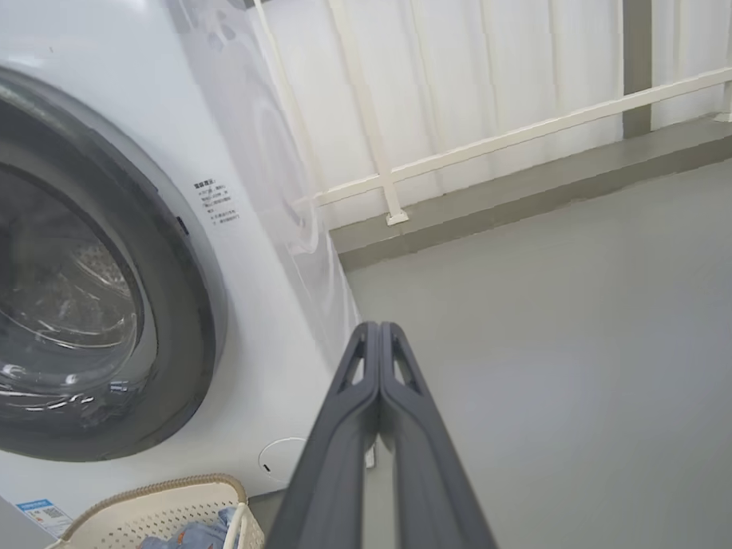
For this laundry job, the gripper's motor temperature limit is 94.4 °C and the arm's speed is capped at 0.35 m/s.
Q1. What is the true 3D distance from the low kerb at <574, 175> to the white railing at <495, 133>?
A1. 268 mm

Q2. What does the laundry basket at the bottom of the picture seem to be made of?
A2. It seems to be made of cream-coloured plastic with small holes in it.

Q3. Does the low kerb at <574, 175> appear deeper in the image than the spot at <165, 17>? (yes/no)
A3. yes

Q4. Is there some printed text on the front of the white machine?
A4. Yes, there is a block of small dark text printed beside the round door.

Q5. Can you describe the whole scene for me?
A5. A white front-loading washing machine with a dark round door stands on the left, with a pale basket holding some bluish cloth in front of it. To the right is a plain grey floor that ends at a low ledge with a white railing. A closed dark grey gripper points into the scene from the bottom.

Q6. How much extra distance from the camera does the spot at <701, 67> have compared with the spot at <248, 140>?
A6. 692 mm

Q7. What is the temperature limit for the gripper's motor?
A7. The gripper's motor temperature limit is 94.4 °C.

